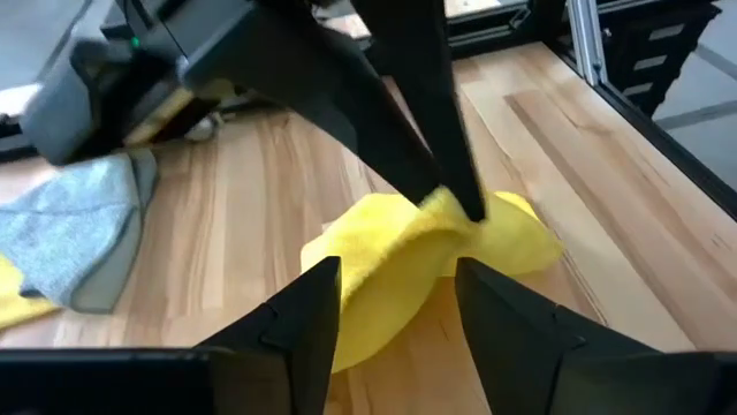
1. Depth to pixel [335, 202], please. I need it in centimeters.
34.2cm.
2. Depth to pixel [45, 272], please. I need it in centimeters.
29.6cm.
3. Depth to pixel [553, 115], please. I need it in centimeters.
38.1cm.
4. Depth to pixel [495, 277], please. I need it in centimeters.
9.1cm.
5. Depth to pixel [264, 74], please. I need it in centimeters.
10.3cm.
